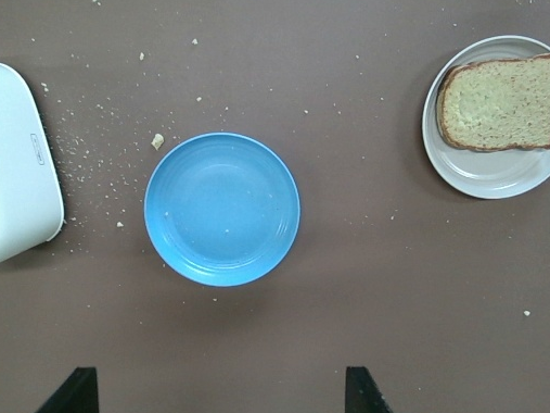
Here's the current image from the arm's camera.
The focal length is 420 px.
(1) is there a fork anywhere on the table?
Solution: No, there's no fork in view.
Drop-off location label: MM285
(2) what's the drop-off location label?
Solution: MM285
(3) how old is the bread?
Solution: Can't tell the bread's age from a photo.
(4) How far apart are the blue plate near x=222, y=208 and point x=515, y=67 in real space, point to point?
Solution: 0.393 m
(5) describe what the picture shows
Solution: A crumb-strewn brown surface with an empty blue plate in the middle, a slice of bread on a white plate at right, part of a white rounded object at left, and two dark gripper tips at the bottom edge.
